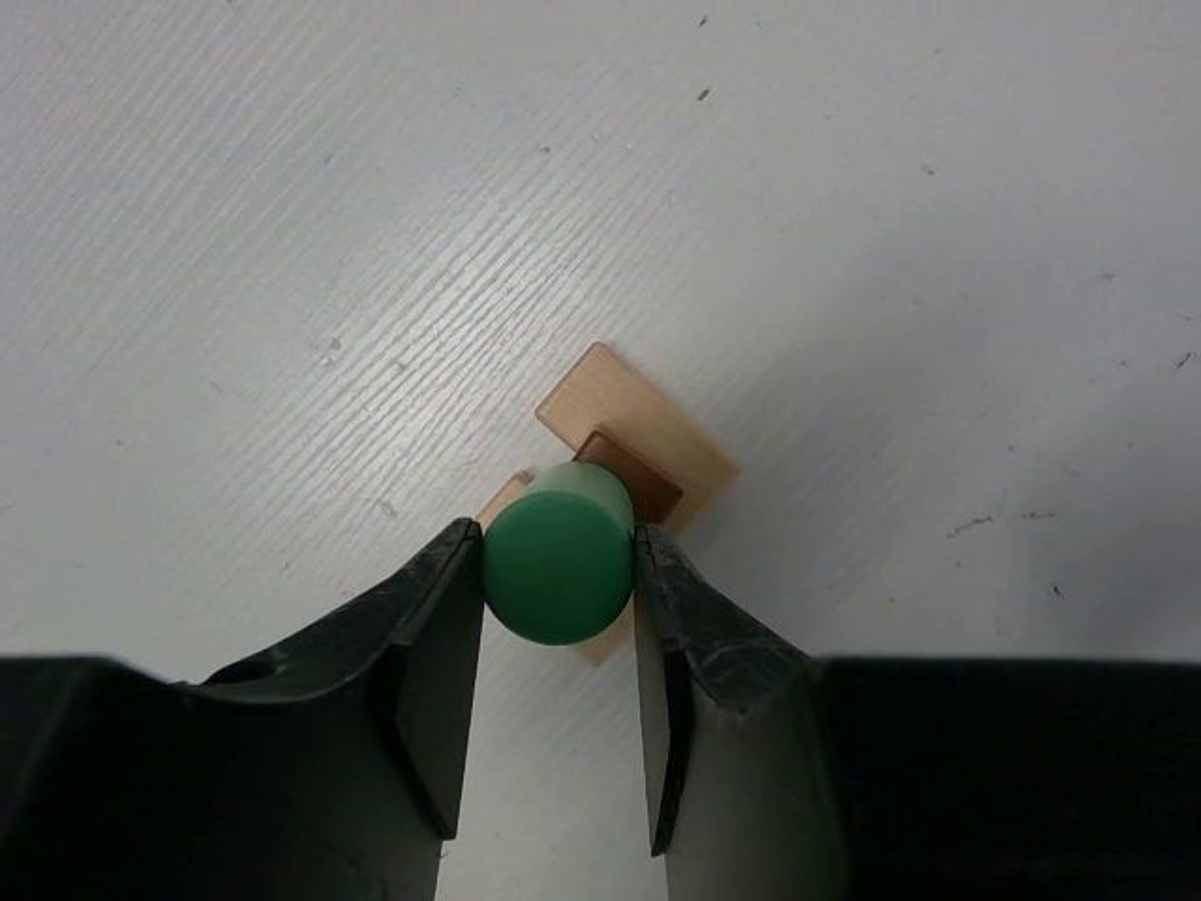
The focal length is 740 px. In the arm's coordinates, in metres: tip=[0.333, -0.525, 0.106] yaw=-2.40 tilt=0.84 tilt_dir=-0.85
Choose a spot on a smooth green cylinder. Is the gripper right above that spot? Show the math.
Smooth green cylinder: pixel (560, 543)
Going straight down, the gripper lands at: (559, 540)
Offset right in the picture: about 0.001 m
Offset up in the picture: about 0.001 m
Picture right, in the arm's axes = (cos(yaw), sin(yaw)) = (cos(-2.40), sin(-2.40)) = (-0.737, -0.675)
Picture up, in the arm's axes = (-sin(yaw), cos(yaw)) = (0.675, -0.737)
Move = offset right * picture right + offset up * picture up = 0.001 * (-0.737, -0.675) + 0.001 * (0.675, -0.737) = (0.000, -0.001) m
New position = tip + move = (0.333, -0.525) + (0.000, -0.001) = (0.333, -0.526) m
Distance to move = sqrt(0.000^2 + (-0.001)^2) = 0.001 m
Lined up (within 0.02 m)? 0.001 < 0.02, so yes
